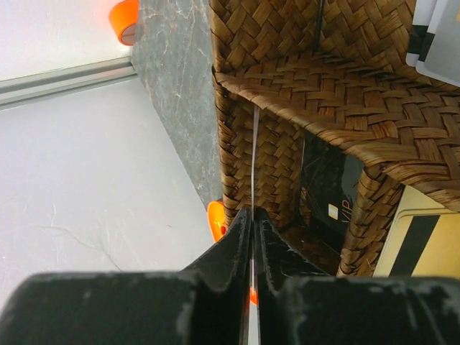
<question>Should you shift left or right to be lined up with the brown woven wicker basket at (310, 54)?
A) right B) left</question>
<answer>A</answer>
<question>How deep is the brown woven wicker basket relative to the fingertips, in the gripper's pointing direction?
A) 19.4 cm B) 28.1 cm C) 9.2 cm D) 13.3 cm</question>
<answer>C</answer>
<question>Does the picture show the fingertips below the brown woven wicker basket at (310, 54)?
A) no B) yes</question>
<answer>B</answer>
